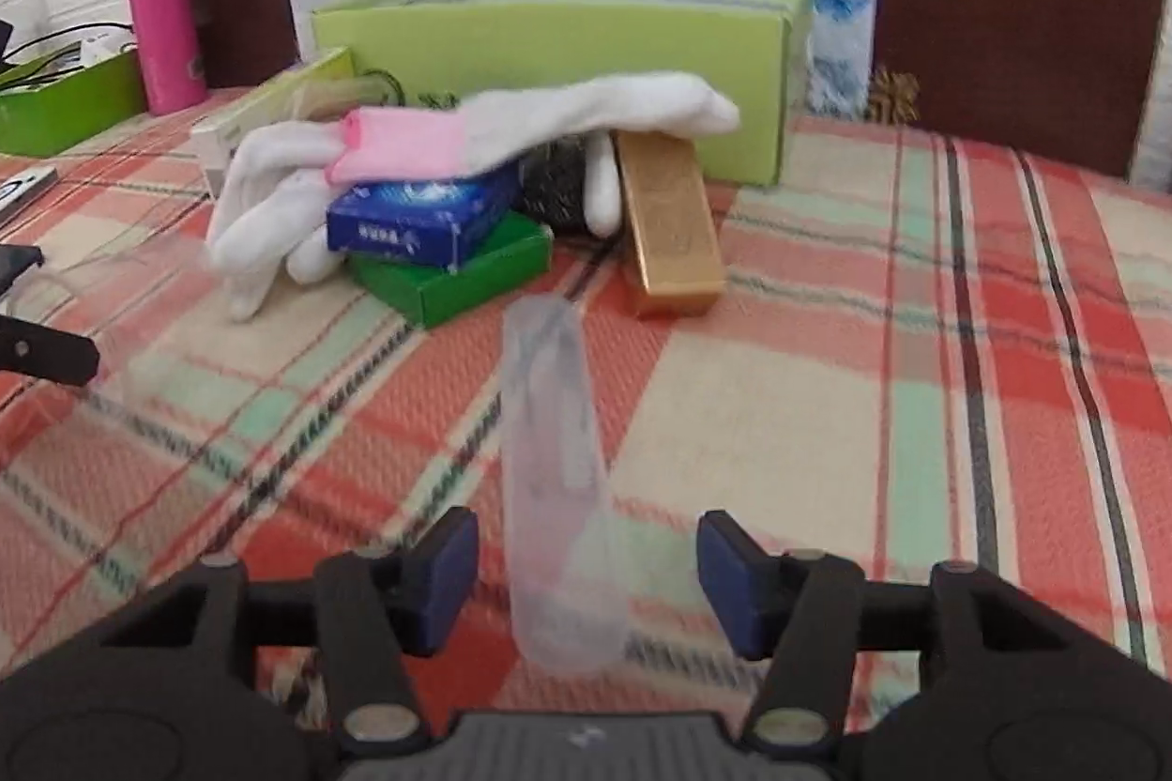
Query: How much distance separates the camera from the green box seen at (x=429, y=298)?
Result: Around 24.9 cm.
Query: Please compute the straight-line distance between the blue box seen at (x=397, y=221) and the green box seen at (x=429, y=298).
Result: Estimated: 3.0 cm.
